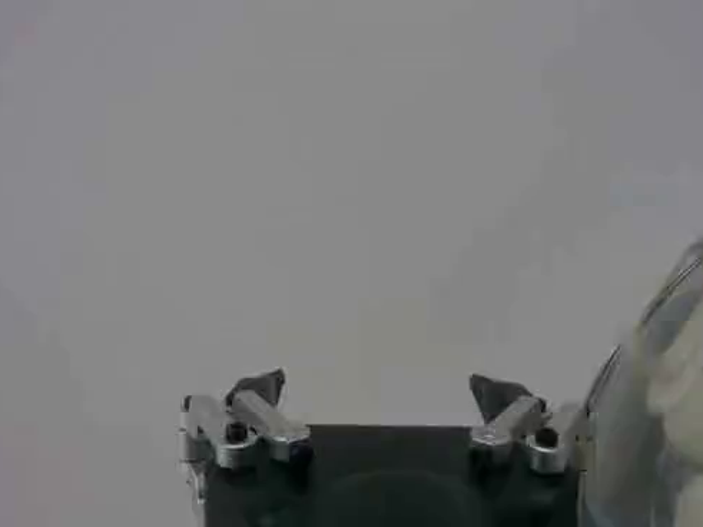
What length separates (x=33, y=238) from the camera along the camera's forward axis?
0.708m

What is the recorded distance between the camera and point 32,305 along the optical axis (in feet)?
2.298

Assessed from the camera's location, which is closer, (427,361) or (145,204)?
(427,361)

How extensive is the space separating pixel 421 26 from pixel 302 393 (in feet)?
1.646

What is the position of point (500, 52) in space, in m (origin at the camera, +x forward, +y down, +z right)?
(0.588, -0.263, 0.186)

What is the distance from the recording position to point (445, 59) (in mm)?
602

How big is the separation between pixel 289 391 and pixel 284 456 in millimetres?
503

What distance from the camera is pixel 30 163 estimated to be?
0.716m

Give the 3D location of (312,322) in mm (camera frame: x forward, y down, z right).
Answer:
(619, 78, -50)

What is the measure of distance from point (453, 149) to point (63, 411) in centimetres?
65.4

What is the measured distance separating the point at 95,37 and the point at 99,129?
0.459ft

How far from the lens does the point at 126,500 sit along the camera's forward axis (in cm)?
65.3

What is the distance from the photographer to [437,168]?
597 millimetres

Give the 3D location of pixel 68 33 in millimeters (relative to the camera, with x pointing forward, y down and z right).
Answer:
(717, -346, -427)

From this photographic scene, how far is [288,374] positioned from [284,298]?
10.0 centimetres

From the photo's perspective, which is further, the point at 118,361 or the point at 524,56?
the point at 118,361

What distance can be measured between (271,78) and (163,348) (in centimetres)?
40.1

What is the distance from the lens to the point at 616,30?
55.8cm

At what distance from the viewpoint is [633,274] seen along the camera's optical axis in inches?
21.86

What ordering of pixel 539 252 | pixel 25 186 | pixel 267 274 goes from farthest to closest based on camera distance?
1. pixel 25 186
2. pixel 267 274
3. pixel 539 252

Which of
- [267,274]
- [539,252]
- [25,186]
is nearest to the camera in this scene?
[539,252]

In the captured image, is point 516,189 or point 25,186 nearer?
point 516,189

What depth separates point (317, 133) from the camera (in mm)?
634
